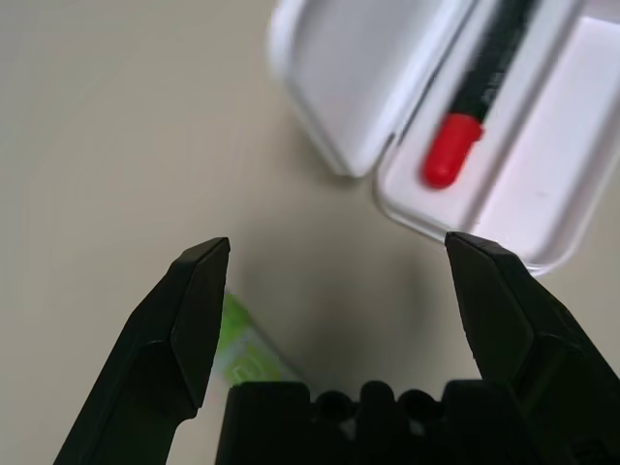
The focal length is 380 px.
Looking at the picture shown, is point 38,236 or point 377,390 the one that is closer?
point 377,390

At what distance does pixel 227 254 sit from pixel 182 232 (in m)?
0.080

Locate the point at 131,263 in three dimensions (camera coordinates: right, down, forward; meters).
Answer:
(-0.090, 0.016, 0.195)

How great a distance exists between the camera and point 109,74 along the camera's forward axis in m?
0.222

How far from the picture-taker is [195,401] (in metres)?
0.091

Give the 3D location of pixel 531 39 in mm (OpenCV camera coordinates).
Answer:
(109, -94, 185)

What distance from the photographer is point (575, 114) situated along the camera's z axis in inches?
6.86

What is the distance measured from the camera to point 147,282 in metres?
0.192

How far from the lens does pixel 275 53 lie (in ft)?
0.372

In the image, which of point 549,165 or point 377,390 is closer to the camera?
point 377,390

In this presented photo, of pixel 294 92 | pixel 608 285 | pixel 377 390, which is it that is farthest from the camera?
pixel 608 285

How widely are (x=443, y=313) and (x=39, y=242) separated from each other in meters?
0.211

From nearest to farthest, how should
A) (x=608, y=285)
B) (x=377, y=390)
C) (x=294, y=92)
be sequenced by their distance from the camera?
(x=377, y=390) < (x=294, y=92) < (x=608, y=285)

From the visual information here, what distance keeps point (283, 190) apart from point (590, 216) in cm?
13.8

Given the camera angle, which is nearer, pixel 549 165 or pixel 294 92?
pixel 294 92

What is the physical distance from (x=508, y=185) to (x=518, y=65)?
0.062 m

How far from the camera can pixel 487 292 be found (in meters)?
0.095

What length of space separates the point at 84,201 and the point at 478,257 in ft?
0.653

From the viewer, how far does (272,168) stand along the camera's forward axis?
0.193 m

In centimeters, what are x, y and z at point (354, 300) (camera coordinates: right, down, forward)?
(2.1, 3.1, 17.4)

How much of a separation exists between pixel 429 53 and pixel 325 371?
0.153 metres

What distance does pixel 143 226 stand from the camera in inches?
7.80

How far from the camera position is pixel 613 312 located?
0.156 meters
